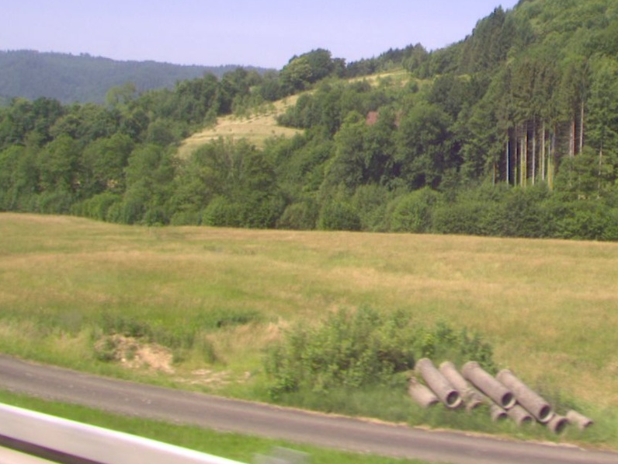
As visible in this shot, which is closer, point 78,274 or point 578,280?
point 578,280

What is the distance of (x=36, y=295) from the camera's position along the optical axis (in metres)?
66.7

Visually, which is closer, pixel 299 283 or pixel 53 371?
pixel 53 371

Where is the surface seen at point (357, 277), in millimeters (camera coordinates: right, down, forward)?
(4489, 3888, 69159)

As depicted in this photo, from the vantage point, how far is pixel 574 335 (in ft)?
147

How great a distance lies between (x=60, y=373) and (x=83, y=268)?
50.1 m

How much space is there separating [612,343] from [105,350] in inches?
1086

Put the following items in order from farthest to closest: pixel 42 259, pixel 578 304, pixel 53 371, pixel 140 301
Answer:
1. pixel 42 259
2. pixel 140 301
3. pixel 578 304
4. pixel 53 371

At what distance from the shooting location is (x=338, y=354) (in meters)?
28.2

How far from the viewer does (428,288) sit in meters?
61.1

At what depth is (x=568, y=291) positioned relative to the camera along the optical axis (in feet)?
189

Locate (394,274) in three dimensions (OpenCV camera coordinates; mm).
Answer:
(8672, 4112, 76049)

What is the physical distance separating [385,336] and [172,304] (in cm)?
3430

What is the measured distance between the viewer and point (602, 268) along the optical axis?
74809mm

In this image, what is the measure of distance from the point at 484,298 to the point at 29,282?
40.2 meters

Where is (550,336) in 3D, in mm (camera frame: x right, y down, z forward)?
(14833, 6296, 45439)

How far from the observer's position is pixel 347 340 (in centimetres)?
2822

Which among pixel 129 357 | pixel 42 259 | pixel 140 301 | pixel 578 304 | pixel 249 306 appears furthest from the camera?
pixel 42 259

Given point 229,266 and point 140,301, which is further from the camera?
point 229,266

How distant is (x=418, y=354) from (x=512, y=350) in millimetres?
15144

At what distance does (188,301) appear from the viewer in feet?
200

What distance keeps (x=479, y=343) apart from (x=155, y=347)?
13.3m

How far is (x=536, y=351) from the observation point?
142ft
